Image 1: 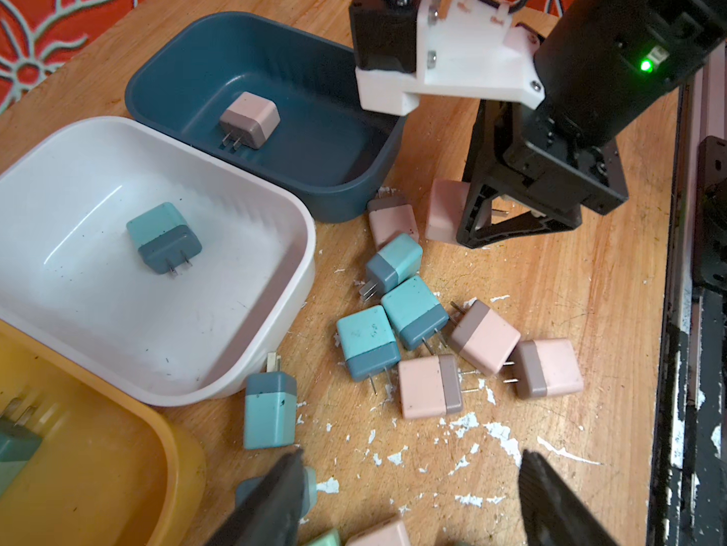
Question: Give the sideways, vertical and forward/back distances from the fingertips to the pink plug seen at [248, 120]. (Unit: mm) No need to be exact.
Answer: left 161 mm, up 64 mm and forward 312 mm

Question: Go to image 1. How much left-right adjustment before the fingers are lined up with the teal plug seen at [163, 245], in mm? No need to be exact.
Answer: left 204 mm

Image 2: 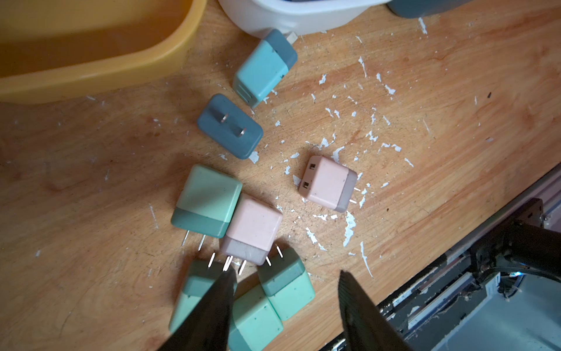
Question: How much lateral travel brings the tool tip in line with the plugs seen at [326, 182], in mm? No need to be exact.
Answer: right 40 mm

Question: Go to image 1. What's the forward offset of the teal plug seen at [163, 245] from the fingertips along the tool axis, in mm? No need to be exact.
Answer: 202 mm

